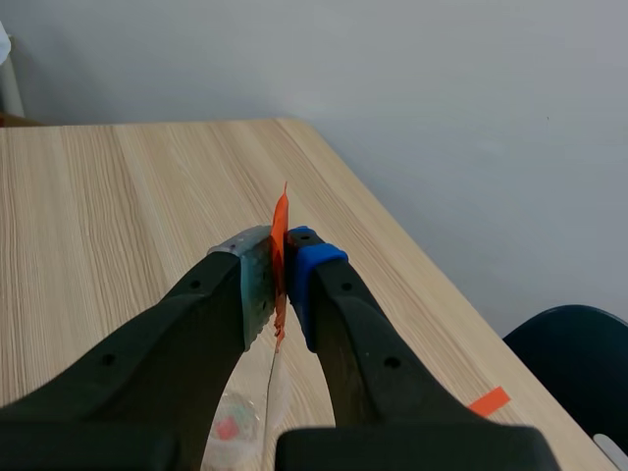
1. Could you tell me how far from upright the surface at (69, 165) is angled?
roughly 90 deg
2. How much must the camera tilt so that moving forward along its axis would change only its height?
roughly 48 deg
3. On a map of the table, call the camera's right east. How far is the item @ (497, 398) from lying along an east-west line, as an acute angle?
roughly 28 deg
